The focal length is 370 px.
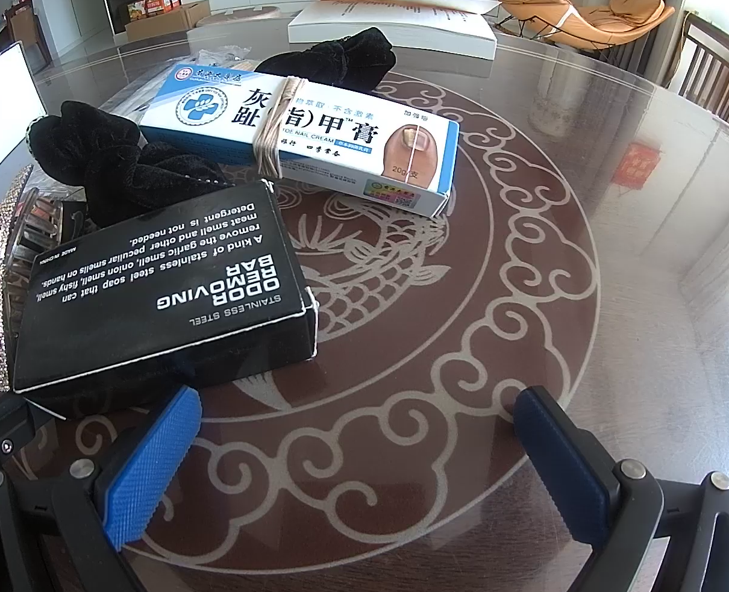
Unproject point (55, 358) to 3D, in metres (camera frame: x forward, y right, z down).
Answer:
(0.082, -0.093, 0.020)

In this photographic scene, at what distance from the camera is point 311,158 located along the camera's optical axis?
0.453 feet

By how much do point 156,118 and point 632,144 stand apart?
1.069ft

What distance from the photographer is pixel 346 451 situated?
0.353 ft

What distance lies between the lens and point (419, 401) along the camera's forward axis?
0.117 metres

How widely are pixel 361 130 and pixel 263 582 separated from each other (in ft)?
0.551

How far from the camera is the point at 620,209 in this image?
17.6cm

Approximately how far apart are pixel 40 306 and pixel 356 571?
0.434 feet

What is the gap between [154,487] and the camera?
7.3 centimetres

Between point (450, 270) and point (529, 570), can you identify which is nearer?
point (529, 570)

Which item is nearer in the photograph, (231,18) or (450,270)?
(450,270)

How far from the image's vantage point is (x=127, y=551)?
0.267 ft

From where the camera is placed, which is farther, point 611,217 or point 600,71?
point 600,71

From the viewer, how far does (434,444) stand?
109 millimetres

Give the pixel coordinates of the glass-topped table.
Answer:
(620,206)

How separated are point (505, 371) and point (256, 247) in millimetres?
93

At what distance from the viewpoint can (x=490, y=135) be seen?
208 millimetres

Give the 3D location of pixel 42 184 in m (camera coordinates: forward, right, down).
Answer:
(0.171, -0.218, -0.073)
